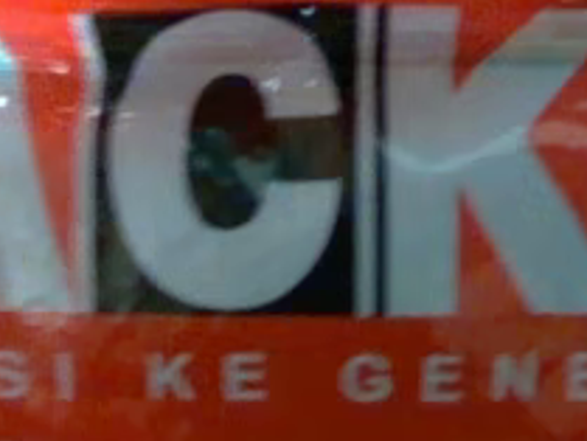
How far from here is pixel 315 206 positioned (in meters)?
0.057

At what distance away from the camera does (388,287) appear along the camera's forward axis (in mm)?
57

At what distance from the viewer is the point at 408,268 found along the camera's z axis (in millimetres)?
57

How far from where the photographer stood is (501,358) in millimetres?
58

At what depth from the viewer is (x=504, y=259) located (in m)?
0.056

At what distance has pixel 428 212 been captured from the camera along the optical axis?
56 mm

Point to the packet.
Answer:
(338,195)

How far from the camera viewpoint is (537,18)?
0.056m

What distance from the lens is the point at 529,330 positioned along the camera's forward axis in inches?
2.24

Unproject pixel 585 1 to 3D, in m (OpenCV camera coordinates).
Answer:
(0.018, -0.013, 0.056)
